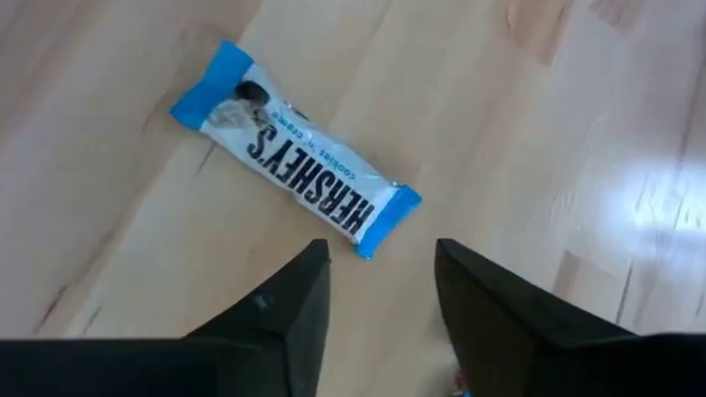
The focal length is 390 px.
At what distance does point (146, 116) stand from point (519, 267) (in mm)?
169

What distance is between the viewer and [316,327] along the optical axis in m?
0.080

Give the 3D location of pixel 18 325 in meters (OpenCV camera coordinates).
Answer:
(-0.105, 0.040, 0.122)

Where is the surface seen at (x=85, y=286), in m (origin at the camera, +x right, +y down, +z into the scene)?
(-0.088, 0.029, 0.129)

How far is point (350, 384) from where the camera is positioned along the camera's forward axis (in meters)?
0.153

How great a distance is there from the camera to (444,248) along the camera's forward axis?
10.5 cm

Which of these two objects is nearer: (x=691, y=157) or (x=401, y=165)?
(x=401, y=165)

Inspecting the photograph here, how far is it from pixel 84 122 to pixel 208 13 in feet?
0.195

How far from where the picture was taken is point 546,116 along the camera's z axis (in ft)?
0.632

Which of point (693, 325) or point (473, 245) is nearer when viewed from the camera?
point (473, 245)

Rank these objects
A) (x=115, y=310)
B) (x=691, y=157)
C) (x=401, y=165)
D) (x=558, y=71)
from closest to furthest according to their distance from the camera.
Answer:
(x=115, y=310)
(x=401, y=165)
(x=558, y=71)
(x=691, y=157)

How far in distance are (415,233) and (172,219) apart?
9.5cm

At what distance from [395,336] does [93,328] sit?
108mm

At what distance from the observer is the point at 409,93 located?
6.70 inches

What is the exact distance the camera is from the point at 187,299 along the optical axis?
0.138m

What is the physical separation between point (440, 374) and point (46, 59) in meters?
0.189

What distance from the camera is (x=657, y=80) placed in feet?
0.720

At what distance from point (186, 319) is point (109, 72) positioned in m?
0.091

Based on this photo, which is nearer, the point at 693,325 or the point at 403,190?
the point at 403,190

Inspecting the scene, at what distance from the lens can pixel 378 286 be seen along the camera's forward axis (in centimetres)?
15.9

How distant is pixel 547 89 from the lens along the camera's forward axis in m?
0.194

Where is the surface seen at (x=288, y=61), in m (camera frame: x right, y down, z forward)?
(-0.025, -0.055, 0.155)

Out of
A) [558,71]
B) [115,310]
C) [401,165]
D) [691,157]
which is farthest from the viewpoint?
[691,157]
